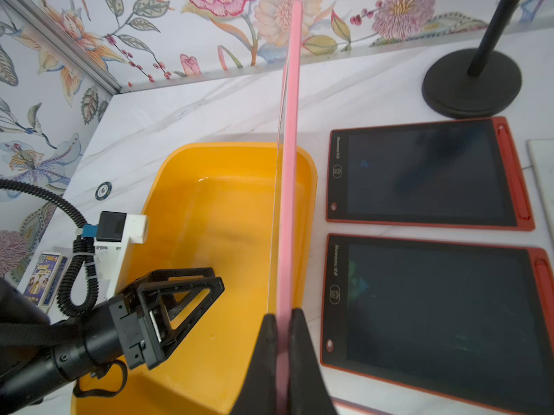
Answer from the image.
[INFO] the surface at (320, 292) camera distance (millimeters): 297
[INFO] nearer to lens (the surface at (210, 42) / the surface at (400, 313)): surface at (400, 313)
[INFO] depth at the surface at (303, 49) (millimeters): 462
